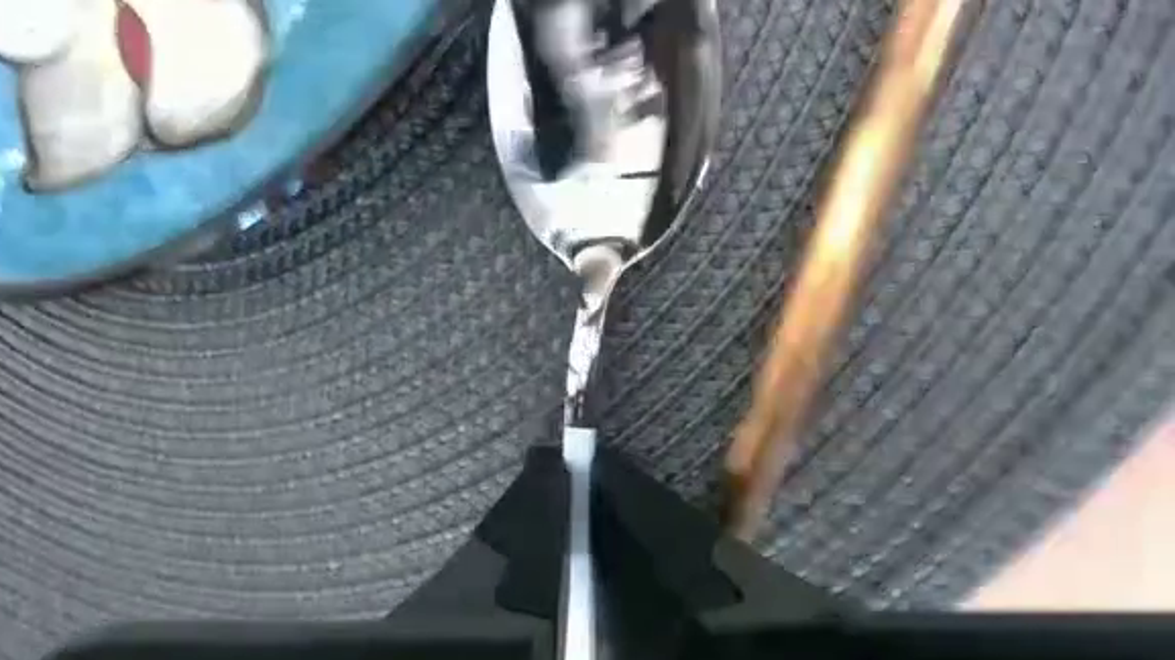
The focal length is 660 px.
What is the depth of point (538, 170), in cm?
10.1
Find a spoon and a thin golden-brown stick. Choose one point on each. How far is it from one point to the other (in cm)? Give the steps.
Spoon: at (599, 102), depth ≈ 9.8 cm
Thin golden-brown stick: at (850, 243), depth ≈ 9.3 cm
Difference across the image ≈ 4.1 cm
Depth difference = 9.8 − 9.3 = 0.5 cm
Distance = √(difference across the image² + depth difference²) = √(4.1² + 0.5²) = 4.1 cm
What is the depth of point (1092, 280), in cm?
8.9
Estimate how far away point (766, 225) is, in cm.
9.9
